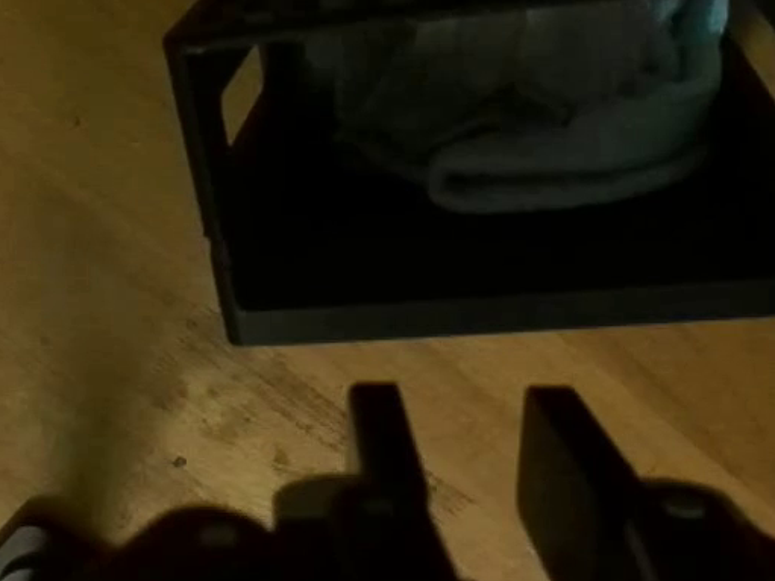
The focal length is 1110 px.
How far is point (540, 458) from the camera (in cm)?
16.1
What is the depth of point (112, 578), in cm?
11.3
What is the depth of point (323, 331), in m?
0.257
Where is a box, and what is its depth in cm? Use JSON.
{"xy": [351, 264], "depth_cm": 26.8}
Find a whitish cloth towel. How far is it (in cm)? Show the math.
Pixel: (533, 108)
Endpoints: (339, 132), (716, 90)
Size in the image = sqrt((716 - 339)**2 + (132 - 90)**2) = 379 px
True size ~ 9.9 cm
Depth = focal length * true size / size in the image = 1110 * 9.9 / 379 = 29.0 cm
